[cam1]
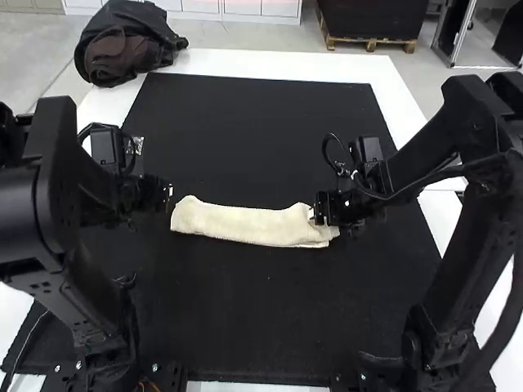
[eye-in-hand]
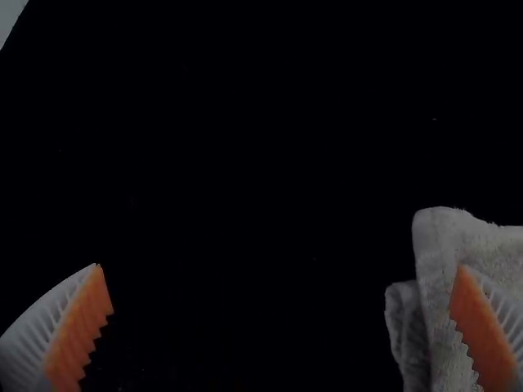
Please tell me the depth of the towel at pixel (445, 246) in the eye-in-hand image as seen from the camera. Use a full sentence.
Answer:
The estimated depth of the towel at pixel (445, 246) in the eye-in-hand image from the camera is 18.2 centimetres.
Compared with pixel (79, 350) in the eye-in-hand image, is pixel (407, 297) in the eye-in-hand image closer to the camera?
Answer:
No.
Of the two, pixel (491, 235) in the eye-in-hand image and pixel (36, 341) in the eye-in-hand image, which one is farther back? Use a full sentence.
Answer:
Of pixel (491, 235) in the eye-in-hand image and pixel (36, 341) in the eye-in-hand image, the more remote from the camera is pixel (491, 235) in the eye-in-hand image.
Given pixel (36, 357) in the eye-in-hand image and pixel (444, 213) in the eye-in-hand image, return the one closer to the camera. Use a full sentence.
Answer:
Depth-wise, of pixel (36, 357) in the eye-in-hand image and pixel (444, 213) in the eye-in-hand image, the nearer is pixel (36, 357) in the eye-in-hand image.
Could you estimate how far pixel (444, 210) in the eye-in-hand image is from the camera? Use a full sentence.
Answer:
Measured from the camera, pixel (444, 210) in the eye-in-hand image is 19.9 centimetres away.
